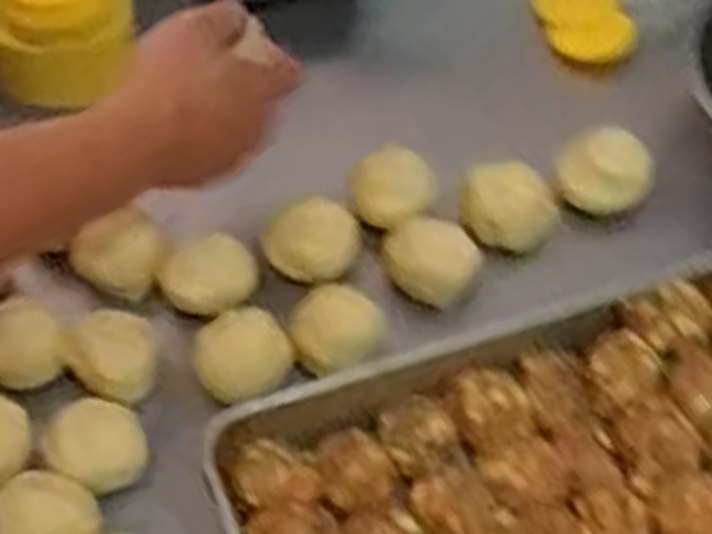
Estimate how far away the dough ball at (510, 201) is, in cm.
77.3
